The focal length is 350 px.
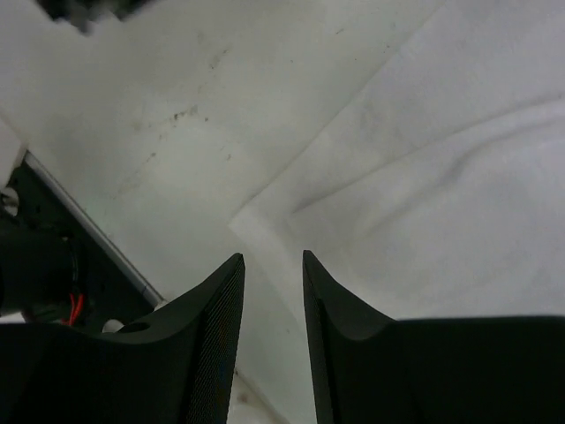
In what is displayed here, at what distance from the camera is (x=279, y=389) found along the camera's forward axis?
0.222 meters

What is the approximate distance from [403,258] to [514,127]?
0.082 meters

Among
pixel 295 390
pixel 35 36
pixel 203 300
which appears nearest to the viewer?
pixel 203 300

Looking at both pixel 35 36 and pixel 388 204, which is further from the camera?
pixel 35 36

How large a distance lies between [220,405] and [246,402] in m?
0.158

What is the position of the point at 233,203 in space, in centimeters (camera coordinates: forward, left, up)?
(23.1, 3.3, 0.8)

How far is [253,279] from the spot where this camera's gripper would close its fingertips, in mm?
82

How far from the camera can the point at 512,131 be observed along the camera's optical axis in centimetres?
16.3

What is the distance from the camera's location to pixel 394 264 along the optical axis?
189 mm

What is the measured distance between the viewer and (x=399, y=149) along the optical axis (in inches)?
7.31

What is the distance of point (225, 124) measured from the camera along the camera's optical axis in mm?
230

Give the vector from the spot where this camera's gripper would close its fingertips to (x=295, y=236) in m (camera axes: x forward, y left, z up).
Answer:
(0.064, -0.012, 0.006)

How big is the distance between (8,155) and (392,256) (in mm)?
366

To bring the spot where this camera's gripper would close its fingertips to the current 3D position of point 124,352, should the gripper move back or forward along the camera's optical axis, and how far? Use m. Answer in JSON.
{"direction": "back", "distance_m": 0.105}

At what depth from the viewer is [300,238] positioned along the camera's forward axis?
21.1cm

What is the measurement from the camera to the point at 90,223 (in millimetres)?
289

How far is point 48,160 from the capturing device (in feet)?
1.013

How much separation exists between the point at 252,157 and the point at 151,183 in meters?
0.088

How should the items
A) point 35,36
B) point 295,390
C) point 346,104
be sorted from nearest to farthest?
1. point 346,104
2. point 295,390
3. point 35,36

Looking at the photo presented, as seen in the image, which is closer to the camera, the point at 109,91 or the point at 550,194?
the point at 550,194

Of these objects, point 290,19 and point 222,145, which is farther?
point 222,145

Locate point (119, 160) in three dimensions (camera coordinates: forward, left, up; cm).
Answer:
(27.2, 13.0, 4.3)

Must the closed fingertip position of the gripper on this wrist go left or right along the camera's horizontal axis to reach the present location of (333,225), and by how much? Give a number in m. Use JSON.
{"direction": "right", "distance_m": 0.034}

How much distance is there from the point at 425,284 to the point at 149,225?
7.69 inches

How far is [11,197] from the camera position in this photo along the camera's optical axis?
1.052 feet

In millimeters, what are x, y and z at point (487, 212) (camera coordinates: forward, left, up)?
(169, -100, 1)

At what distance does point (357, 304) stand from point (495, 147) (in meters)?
0.126
